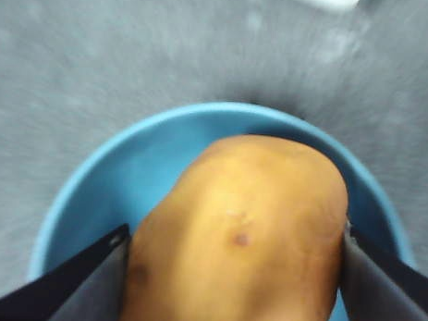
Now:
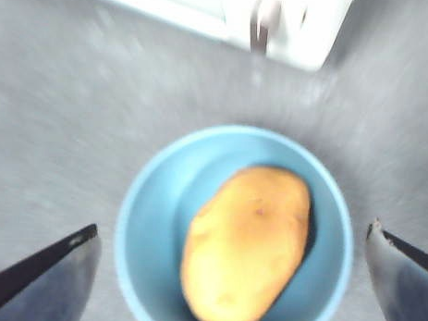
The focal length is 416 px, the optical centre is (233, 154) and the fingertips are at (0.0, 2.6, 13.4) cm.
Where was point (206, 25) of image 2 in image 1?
out of view
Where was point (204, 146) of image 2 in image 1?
[175, 130]
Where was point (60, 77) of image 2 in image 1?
out of view
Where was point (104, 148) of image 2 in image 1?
[35, 123]
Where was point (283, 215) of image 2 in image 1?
[289, 246]
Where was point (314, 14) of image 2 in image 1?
out of view
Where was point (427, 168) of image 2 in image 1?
out of view
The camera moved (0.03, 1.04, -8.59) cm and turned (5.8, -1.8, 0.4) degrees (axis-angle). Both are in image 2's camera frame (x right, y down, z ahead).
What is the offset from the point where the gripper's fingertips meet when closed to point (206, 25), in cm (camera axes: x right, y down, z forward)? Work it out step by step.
In image 1: out of view, so can't triangulate
Depth by eye: about 28.0 cm
Right of the camera = (x - centre x) * depth / focal length = (206 - 233) * 28.0 / 416 = -1.8 cm
Down from the camera = (y - centre y) * depth / focal length = (25 - 154) * 28.0 / 416 = -8.7 cm
Offset = (right, down, depth) - fingertips = (-1.8, -8.7, 28.0) - (0.0, 2.6, 13.4) = (-1.8, -11.3, 14.6) cm
If I closed now, would that point be between the fingertips? no
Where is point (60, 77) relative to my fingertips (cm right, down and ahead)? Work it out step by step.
In image 1: out of view, so can't triangulate
Depth by eye: about 31.6 cm
Right of the camera = (x - centre x) * depth / focal length = (60 - 233) * 31.6 / 416 = -13.1 cm
Down from the camera = (y - centre y) * depth / focal length = (77 - 154) * 31.6 / 416 = -5.8 cm
Offset = (right, down, depth) - fingertips = (-13.1, -5.8, 31.6) - (0.0, 2.6, 13.4) = (-13.1, -8.4, 18.2) cm
If I closed now, would that point be between the fingertips? no
